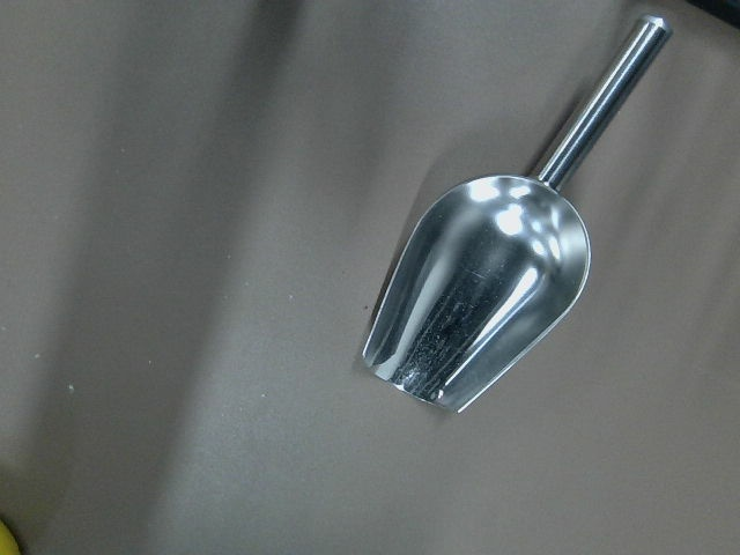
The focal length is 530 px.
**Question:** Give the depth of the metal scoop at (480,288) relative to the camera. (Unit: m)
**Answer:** The camera sees the metal scoop at (480,288) at a depth of 0.308 meters.

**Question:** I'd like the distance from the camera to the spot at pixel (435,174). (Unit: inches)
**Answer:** The estimated depth of the spot at pixel (435,174) from the camera is 12.5 inches.

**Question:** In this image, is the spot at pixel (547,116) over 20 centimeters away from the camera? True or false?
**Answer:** True

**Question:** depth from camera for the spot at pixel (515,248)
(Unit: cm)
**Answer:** The spot at pixel (515,248) is at a depth of 30.1 centimeters.

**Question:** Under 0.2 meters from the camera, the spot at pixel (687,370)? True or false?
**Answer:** False

